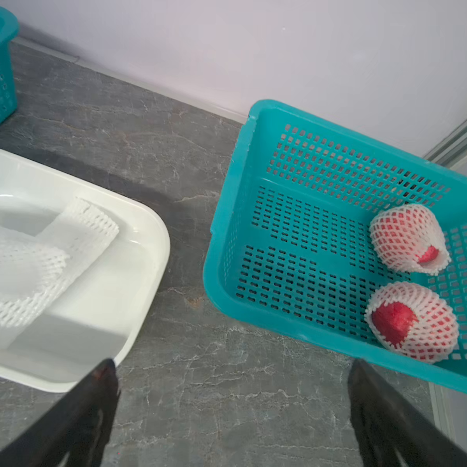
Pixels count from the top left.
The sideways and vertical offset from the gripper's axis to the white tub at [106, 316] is 13 centimeters left and 11 centimeters down.
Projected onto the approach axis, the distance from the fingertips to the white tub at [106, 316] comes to 14 centimeters.
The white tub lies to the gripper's left.
